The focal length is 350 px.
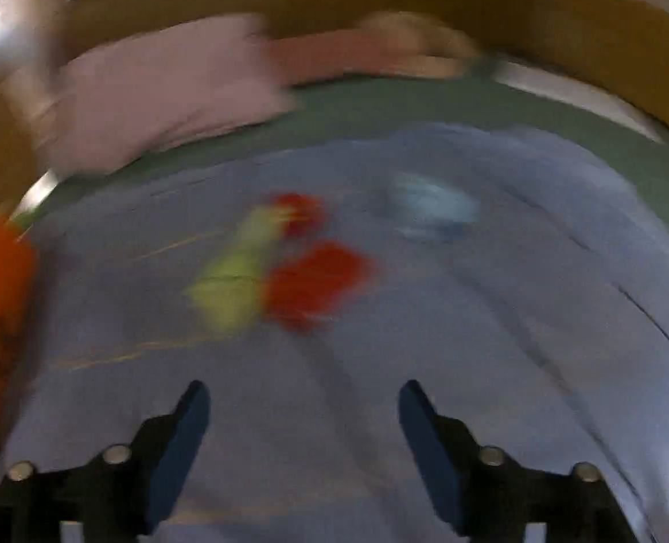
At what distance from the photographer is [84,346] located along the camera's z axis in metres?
0.282

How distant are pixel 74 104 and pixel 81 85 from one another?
0.055 m

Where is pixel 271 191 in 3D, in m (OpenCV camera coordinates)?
(-0.082, -0.106, 0.450)

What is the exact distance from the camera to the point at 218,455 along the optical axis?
211mm

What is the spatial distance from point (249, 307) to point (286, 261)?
0.255 feet

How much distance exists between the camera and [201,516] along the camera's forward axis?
0.577 ft

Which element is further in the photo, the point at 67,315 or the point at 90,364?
the point at 67,315

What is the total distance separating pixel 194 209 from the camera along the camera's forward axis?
1.439 ft

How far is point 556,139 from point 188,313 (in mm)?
669

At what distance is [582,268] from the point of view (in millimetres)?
316

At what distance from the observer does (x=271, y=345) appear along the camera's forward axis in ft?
0.915

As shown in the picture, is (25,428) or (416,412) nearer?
(416,412)

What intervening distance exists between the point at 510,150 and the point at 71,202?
0.791 meters

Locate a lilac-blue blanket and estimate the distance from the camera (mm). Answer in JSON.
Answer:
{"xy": [317, 445], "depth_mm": 216}

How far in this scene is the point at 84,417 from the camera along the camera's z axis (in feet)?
0.740

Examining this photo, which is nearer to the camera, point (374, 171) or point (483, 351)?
point (483, 351)

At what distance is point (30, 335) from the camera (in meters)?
0.296

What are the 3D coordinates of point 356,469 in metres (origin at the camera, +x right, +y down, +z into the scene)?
(0.016, 0.128, 0.202)
